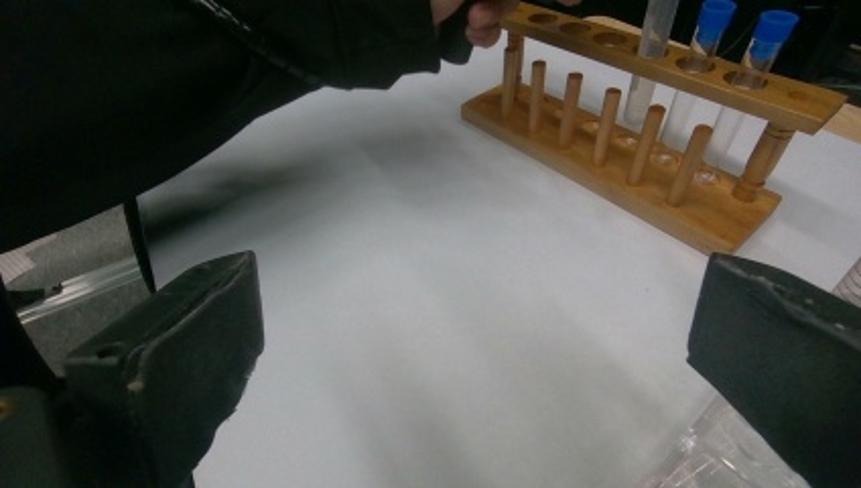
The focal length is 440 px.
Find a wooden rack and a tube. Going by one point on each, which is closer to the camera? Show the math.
Wooden rack: at (614, 157), depth ≈ 32.6 cm
Tube: at (658, 19), depth ≈ 27.0 cm
Comparison: 27.0 < 32.6
Closer: tube
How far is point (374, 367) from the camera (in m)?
0.241
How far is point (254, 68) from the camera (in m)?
0.259
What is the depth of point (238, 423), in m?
0.224
